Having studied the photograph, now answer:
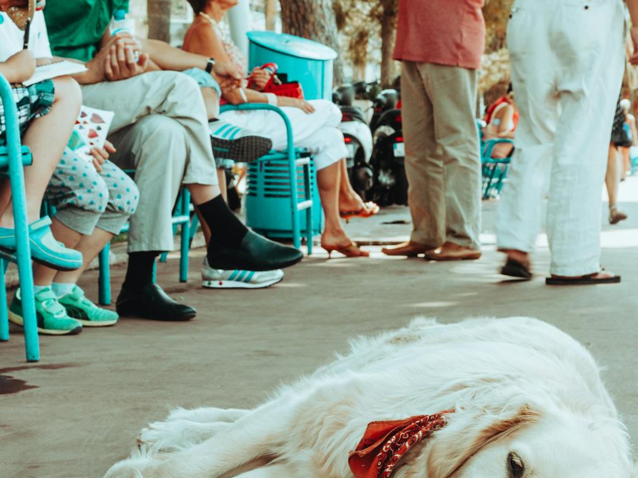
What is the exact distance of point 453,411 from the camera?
8.24 ft

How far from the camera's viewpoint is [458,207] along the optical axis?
846 cm

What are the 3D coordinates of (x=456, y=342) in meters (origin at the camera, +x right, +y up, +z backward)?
(0.33, -0.25, -3.04)

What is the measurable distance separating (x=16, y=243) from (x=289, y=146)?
3433 mm

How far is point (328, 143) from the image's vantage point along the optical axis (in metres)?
8.36

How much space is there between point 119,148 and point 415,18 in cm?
308

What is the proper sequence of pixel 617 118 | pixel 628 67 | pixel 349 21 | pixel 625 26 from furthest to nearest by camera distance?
pixel 349 21 > pixel 617 118 > pixel 628 67 > pixel 625 26

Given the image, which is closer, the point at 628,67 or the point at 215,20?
the point at 215,20

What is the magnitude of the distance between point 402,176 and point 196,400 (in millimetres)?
11039

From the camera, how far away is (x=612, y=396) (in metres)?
4.06

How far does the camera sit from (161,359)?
14.9ft

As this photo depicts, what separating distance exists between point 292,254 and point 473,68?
3.08 meters

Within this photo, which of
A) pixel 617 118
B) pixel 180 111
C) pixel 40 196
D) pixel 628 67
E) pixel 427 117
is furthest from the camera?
pixel 617 118

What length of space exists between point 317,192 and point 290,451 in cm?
682

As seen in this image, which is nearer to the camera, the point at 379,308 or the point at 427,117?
the point at 379,308

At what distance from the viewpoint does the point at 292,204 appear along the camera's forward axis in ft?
26.6

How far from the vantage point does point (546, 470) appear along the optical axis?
2.32 metres

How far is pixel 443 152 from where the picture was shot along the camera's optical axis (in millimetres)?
8360

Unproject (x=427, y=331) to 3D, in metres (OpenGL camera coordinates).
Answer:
(0.28, -0.24, -3.26)

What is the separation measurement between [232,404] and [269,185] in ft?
16.9

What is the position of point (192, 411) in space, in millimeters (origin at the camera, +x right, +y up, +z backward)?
(-340, -465, -3362)

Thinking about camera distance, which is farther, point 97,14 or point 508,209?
point 508,209

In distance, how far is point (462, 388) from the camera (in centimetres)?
258
